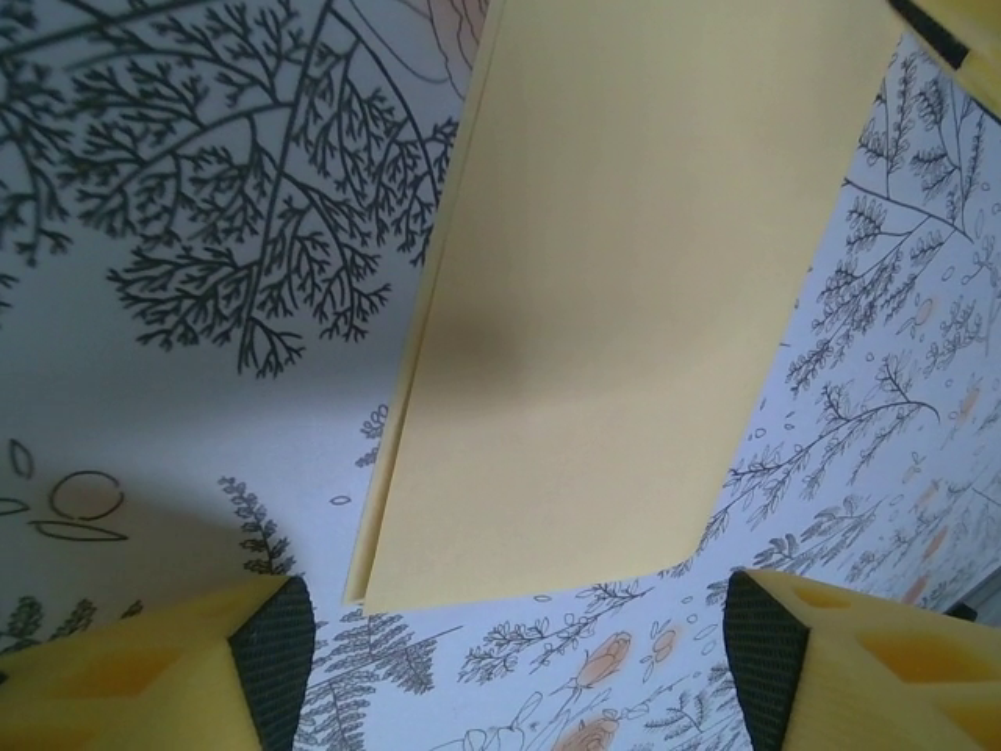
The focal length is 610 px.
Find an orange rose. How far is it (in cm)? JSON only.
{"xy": [602, 664], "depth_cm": 16.7}
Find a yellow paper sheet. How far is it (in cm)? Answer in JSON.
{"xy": [651, 163], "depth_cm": 10.3}
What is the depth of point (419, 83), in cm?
7.6
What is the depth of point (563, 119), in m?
0.090
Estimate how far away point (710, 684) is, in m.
0.220
